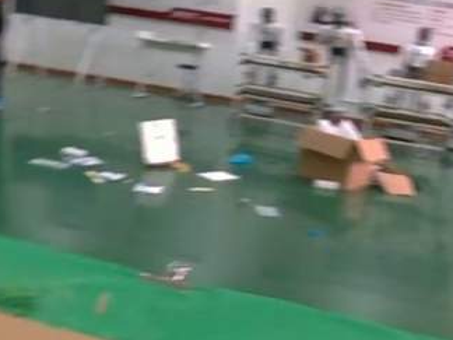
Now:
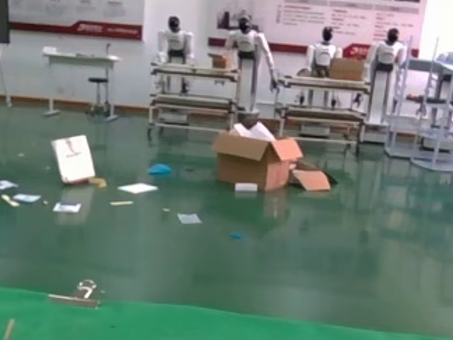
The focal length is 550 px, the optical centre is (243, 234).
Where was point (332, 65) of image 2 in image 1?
[425, 67]
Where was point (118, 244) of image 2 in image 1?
[194, 229]
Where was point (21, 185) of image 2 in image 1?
[106, 163]
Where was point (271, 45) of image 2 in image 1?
[364, 43]
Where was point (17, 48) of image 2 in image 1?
[112, 30]
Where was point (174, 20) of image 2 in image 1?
[267, 11]
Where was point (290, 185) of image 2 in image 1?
[371, 187]
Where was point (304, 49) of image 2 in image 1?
[397, 49]
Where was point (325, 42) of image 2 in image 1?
[420, 43]
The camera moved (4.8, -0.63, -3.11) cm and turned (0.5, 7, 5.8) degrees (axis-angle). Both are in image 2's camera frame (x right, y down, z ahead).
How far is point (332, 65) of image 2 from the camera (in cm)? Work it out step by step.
In image 1: (425, 67)
Lens distortion: small
With the camera's turn undone = (425, 67) rotated by (-0.5, -7, -5.8) degrees = (336, 64)
Parallax in x = 336 − 332 = 4 px, too small to triangulate
Estimated depth ≈ 521.1 cm
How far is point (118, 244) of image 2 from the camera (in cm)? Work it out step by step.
In image 1: (194, 229)
Lens distortion: small
With the camera's turn undone = (194, 229) rotated by (-0.5, -7, -5.8) degrees = (125, 242)
Parallax in x = 125 − 118 = 7 px, too small to triangulate
Estimated depth ≈ 294.3 cm
